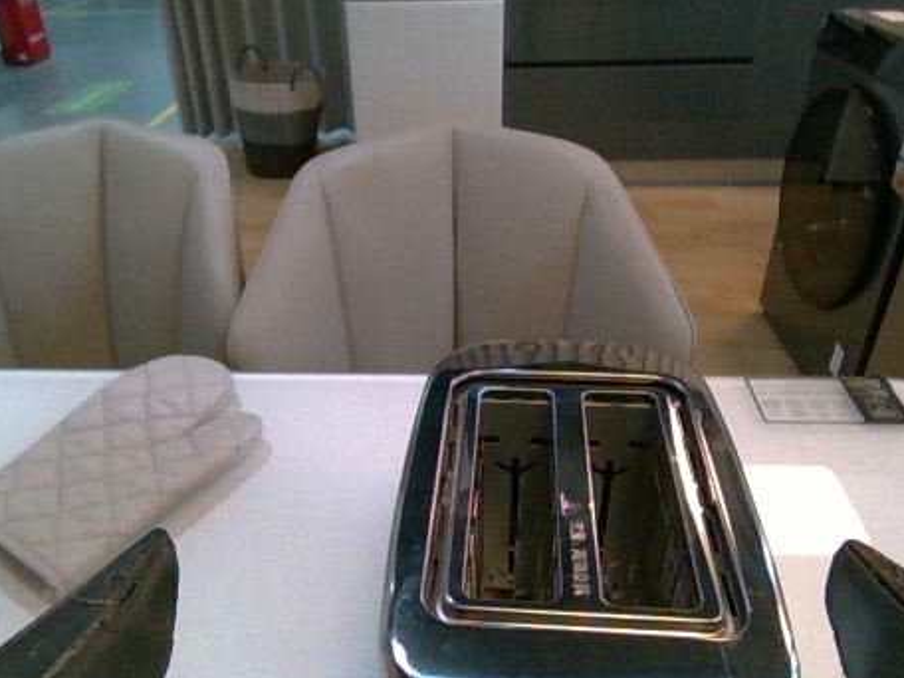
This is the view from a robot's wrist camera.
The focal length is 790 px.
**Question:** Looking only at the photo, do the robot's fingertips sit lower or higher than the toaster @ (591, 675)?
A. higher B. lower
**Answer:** A. higher

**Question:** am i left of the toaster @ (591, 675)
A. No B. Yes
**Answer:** B. Yes

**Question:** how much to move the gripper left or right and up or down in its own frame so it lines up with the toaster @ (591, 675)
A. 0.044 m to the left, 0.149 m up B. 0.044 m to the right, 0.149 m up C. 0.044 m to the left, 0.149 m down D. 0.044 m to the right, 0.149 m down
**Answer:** D. 0.044 m to the right, 0.149 m down

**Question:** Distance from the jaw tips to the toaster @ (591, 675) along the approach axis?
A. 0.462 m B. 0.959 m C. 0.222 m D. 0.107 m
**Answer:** D. 0.107 m

